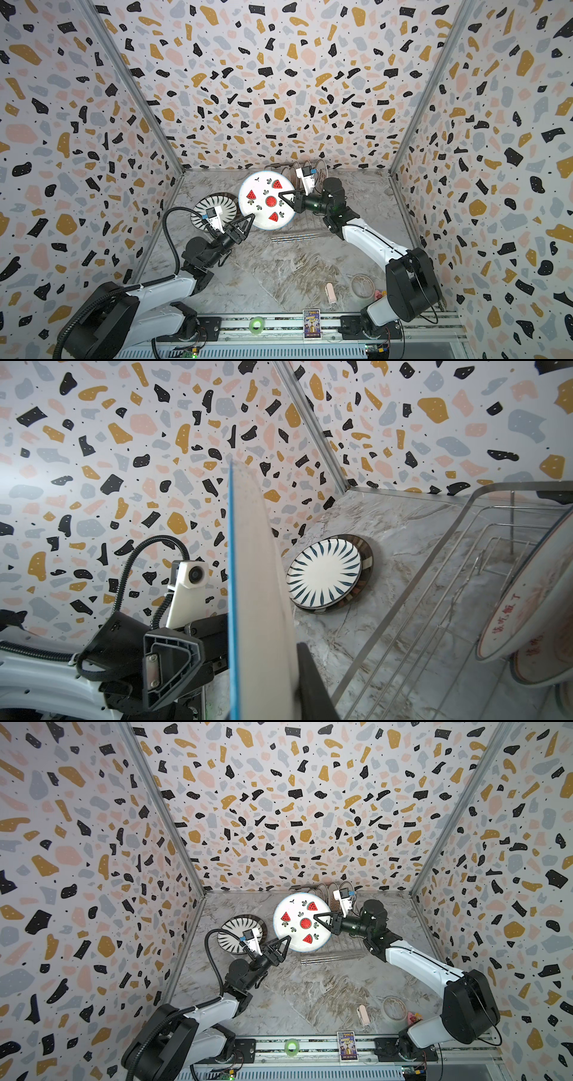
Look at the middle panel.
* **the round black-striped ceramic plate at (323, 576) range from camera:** 487 millimetres.
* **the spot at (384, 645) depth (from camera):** 339 millimetres.
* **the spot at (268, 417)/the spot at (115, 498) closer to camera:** The spot at (115, 498).
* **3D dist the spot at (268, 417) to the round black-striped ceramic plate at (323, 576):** 499 millimetres.
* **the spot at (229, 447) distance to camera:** 635 millimetres.
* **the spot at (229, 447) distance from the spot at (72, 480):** 417 millimetres.
